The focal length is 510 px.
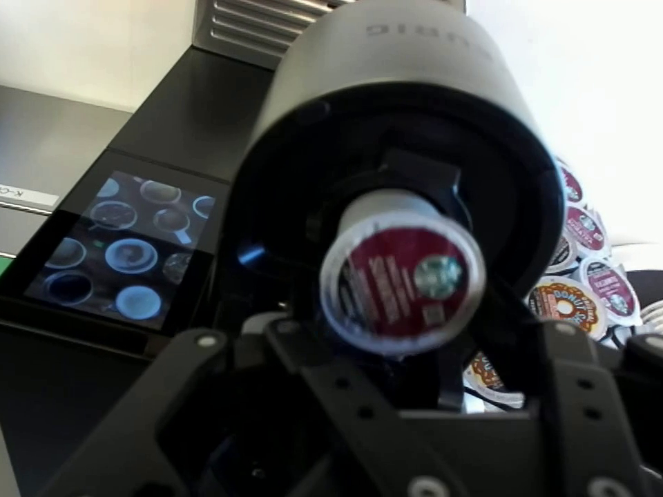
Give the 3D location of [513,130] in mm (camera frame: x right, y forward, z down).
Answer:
(54, 157, -36)

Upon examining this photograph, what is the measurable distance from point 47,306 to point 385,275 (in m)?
0.14

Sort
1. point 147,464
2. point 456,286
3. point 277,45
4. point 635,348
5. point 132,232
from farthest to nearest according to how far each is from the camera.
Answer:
point 277,45 → point 132,232 → point 456,286 → point 635,348 → point 147,464

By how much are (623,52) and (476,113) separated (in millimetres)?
350

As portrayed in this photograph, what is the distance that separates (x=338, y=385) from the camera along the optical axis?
3.74 inches

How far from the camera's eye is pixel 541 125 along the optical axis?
0.47 m

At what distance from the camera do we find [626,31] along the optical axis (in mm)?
412

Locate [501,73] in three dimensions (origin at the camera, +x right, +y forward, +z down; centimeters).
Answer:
(5.9, 18.1, -6.1)

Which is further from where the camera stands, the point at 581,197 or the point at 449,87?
the point at 581,197

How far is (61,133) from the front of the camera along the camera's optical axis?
0.43 metres

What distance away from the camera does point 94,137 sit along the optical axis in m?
0.44

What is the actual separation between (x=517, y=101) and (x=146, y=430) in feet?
0.48

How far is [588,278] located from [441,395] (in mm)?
185

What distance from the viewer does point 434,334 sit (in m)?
0.15

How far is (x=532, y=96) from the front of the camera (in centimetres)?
45.0

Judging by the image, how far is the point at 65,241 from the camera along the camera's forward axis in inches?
8.66

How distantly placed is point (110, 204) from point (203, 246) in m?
0.05

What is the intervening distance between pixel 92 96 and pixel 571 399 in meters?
0.50

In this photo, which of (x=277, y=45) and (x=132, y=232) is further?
(x=277, y=45)

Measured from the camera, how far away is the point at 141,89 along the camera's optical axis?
46.6 cm

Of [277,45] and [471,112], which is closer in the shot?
[471,112]

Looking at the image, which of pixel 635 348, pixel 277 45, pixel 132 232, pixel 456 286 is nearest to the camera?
pixel 635 348

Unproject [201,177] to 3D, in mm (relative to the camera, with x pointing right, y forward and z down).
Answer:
(-74, 283, -40)
